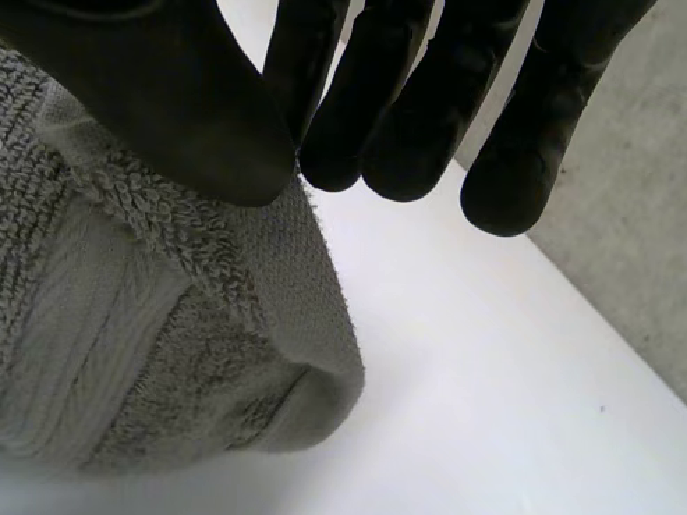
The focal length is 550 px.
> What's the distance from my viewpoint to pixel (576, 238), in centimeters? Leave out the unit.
60.5
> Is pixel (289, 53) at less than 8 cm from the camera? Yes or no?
no
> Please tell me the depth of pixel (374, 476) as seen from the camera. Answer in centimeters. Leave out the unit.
23.9
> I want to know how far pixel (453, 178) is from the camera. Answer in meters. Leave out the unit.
0.614
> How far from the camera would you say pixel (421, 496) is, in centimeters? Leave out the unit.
24.7
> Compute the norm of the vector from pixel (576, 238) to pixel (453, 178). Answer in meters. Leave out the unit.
0.148
